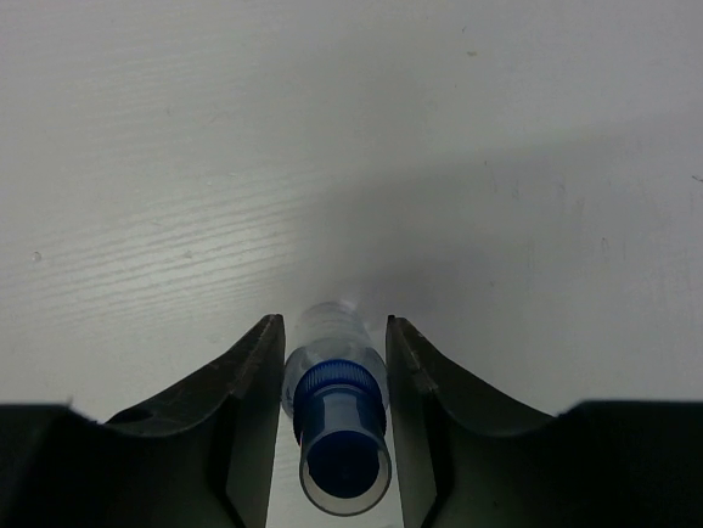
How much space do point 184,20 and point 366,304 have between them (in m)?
0.148

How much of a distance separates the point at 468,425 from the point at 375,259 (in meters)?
0.152

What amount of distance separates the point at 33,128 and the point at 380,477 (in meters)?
0.202

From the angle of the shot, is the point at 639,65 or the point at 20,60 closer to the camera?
the point at 20,60

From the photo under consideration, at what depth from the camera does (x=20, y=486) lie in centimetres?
3.3

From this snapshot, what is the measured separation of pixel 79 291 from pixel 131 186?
0.052 meters

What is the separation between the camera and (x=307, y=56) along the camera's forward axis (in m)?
0.208

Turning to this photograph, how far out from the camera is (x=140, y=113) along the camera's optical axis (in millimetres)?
203

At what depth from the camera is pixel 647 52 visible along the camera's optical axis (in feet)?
0.726

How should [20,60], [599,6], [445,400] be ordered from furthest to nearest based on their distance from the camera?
[599,6] > [20,60] > [445,400]

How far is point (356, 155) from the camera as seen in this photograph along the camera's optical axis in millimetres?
212

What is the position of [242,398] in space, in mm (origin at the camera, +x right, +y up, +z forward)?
(-20, -24, 85)

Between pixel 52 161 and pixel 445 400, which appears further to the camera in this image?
pixel 52 161

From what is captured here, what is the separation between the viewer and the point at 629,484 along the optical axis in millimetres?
31

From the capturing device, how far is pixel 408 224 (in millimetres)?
216

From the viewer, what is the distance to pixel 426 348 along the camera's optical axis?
112 mm

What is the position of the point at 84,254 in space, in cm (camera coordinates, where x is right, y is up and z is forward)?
(-11.7, 0.4, 20.5)

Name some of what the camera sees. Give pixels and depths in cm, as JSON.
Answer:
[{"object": "small blue-capped bottle", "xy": [341, 439], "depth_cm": 10.3}]
